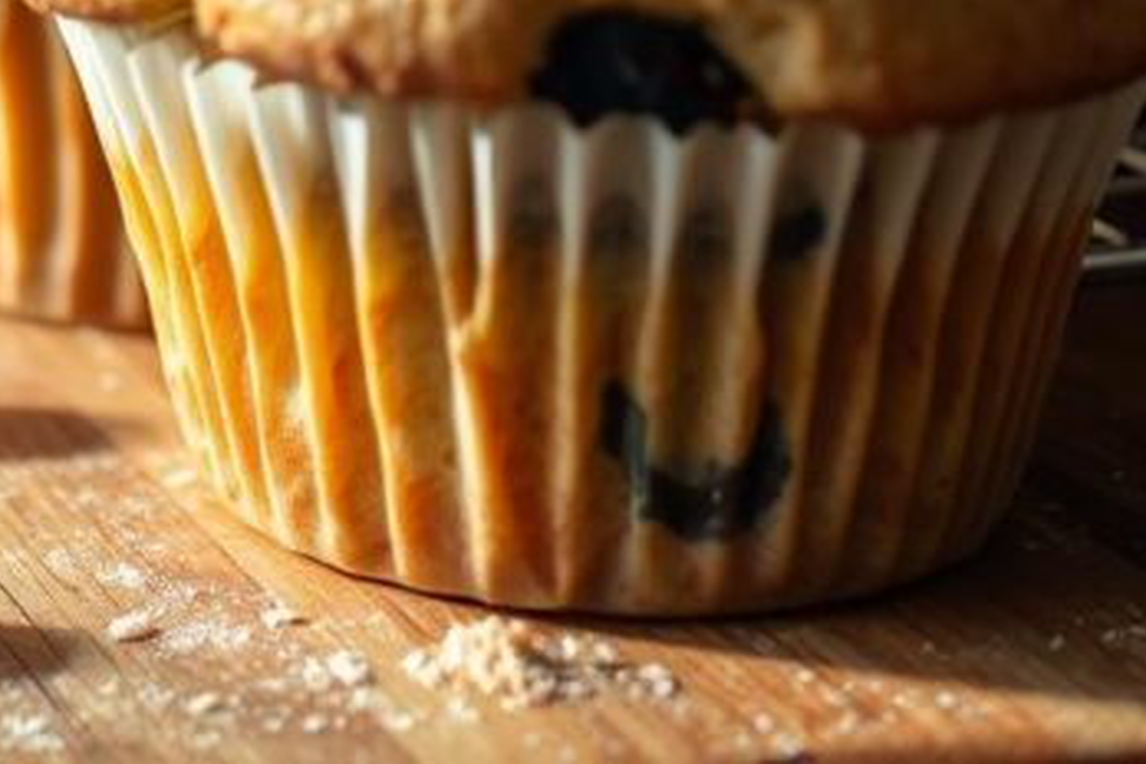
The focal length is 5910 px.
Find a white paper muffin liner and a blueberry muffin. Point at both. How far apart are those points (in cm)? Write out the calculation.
White paper muffin liner: pixel (597, 327), depth ≈ 35.6 cm
Blueberry muffin: pixel (607, 4), depth ≈ 34.1 cm
Gap in the image plane ≈ 2.0 cm
Depth gap = 35.6 - 34.1 = 1.5 cm
Total distance = √(gap in the image plane² + depth gap²) = √(2.0² + 1.5²) = 2.5 cm
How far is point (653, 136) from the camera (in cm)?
34.5
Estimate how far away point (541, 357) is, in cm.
35.7
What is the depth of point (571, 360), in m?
0.357
